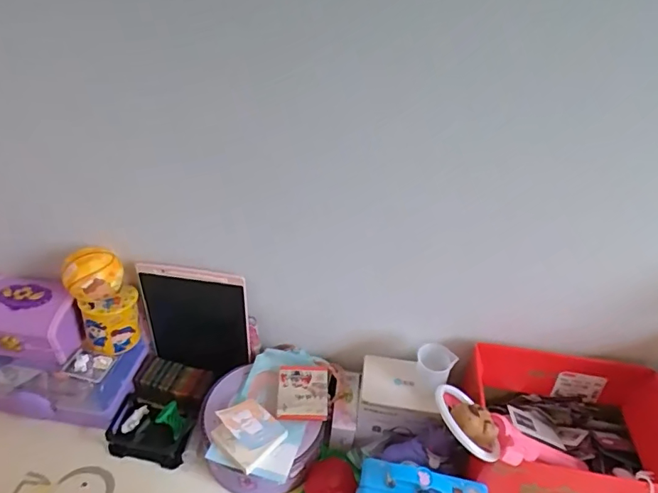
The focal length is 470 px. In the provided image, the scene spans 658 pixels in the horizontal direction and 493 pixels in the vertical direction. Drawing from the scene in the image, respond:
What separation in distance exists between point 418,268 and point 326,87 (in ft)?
1.314

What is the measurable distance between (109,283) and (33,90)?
1.072 feet

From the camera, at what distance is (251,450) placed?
0.711m

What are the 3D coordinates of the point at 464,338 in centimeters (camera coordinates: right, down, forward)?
(23.3, 15.8, 80.7)

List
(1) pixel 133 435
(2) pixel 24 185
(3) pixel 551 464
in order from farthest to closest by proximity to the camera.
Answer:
(1) pixel 133 435
(2) pixel 24 185
(3) pixel 551 464

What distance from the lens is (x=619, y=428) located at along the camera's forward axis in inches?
30.69

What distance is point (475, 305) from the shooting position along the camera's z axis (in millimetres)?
775

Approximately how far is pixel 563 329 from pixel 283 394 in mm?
475

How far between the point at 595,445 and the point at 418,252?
0.423 m

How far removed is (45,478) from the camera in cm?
79.6

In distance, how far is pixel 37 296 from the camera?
0.814 metres

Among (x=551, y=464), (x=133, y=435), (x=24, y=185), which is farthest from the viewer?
(x=133, y=435)

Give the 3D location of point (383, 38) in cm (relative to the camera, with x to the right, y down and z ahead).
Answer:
(4.6, -17.6, 39.6)

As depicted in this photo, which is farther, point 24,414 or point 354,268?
point 24,414

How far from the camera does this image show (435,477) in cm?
65.0

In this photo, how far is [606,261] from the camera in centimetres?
70.5

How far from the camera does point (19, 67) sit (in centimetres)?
57.2

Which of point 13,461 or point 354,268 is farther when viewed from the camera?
point 13,461

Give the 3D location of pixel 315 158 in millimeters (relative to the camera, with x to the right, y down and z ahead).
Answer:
(-15, -99, 524)

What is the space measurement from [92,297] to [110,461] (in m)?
0.295

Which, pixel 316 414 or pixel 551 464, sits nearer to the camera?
pixel 551 464

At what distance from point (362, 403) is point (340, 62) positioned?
0.555 metres

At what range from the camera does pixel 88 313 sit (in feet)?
2.616
